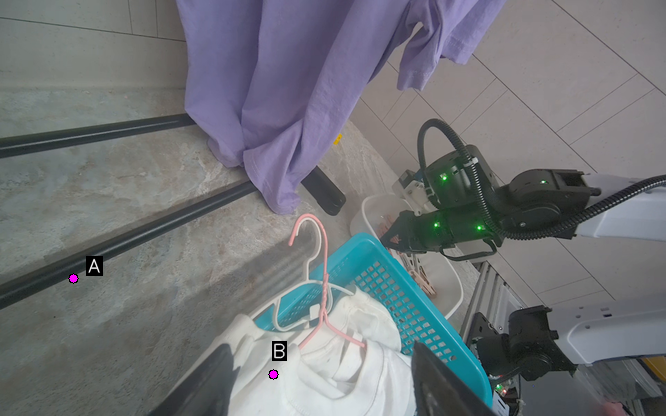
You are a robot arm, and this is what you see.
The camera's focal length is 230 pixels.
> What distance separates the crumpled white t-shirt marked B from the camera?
17.1 centimeters.
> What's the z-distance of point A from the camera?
22.8 centimeters.
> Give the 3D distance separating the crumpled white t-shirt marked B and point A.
23.9 centimeters.
